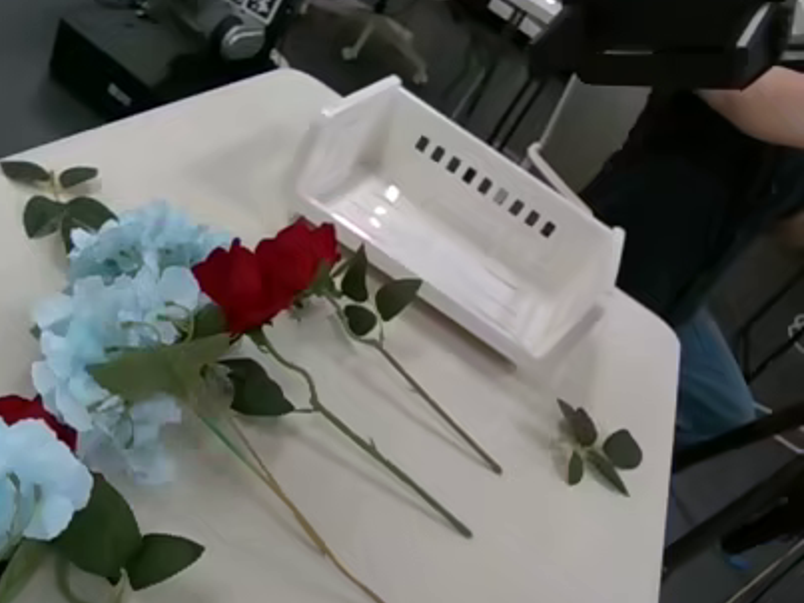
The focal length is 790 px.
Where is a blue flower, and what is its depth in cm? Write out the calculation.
Location: (156, 236)
Opposite edges: (73, 249), (209, 228)
Size in the image = √((209 − 73)² + (249 − 228)²) = 138 px
Physical size ≈ 10.6 cm
Depth = focal length × physical size / size in the image = 790 × 10.6 / 138 = 60.7 cm
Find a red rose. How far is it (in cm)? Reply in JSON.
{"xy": [246, 290], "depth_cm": 57.5}
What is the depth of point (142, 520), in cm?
52.2
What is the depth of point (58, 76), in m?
2.33
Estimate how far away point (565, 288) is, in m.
1.01
